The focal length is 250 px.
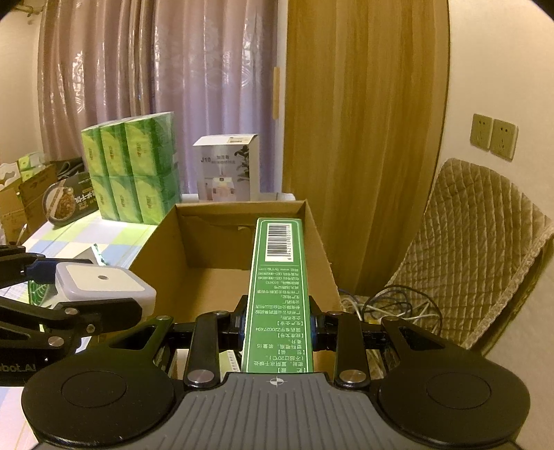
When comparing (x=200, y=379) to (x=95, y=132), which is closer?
(x=200, y=379)

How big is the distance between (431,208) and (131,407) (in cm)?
79.2

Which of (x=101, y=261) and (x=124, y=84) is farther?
(x=124, y=84)

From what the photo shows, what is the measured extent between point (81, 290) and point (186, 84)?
5.093 feet

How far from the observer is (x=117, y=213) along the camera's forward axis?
23.43 inches

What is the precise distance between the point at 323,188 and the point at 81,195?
732mm

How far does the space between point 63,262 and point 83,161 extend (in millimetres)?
1776

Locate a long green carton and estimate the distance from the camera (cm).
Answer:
(277,294), 11.6 cm

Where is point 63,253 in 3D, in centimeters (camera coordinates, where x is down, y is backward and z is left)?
(3.6, -47.3, 51.4)

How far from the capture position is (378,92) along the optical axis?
1.955ft

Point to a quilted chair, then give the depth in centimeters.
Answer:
(478,256), 45.5 centimeters

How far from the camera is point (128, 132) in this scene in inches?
18.50

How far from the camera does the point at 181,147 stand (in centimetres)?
144.6

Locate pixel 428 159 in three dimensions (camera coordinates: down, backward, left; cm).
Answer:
(-25.4, -69.6, -48.6)

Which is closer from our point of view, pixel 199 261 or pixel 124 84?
pixel 199 261

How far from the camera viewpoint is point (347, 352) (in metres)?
0.068

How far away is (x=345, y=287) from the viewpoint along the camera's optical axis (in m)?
0.969

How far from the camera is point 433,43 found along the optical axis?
1.619 ft

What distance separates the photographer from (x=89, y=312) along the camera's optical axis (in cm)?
10.1
